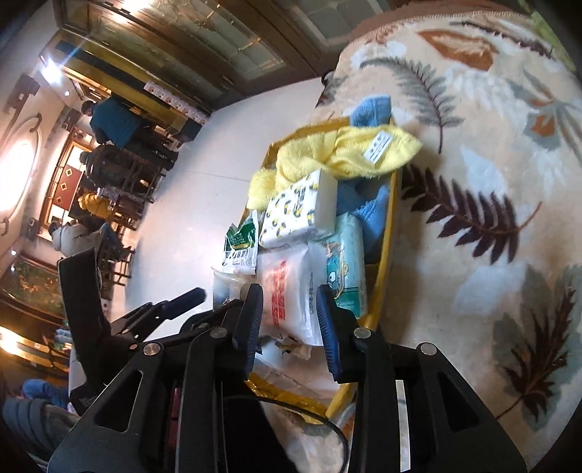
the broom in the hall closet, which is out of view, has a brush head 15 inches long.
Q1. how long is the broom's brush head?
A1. the broom's brush head is 15 inches long.

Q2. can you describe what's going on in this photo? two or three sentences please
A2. a black gripper is reaching toward an open bin filled with folded cloths and a few packets. the bin sits beside fabric printed with leaves. chairs and part of a room show in the background on the left.

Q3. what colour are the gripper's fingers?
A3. the gripper's fingers are black.

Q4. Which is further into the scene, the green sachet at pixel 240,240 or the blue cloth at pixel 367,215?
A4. The green sachet.

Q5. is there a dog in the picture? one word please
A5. no

